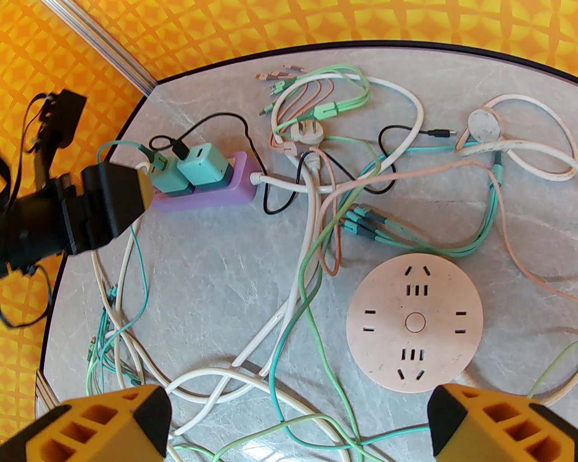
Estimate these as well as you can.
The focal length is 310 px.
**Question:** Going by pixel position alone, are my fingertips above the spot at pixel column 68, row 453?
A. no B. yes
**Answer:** B

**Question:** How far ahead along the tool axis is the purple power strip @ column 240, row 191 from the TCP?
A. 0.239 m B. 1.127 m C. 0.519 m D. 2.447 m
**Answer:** A

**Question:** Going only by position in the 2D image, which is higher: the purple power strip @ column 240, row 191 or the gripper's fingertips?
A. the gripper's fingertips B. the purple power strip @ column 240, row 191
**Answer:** B

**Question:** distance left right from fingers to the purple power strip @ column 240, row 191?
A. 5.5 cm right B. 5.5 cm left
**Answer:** B

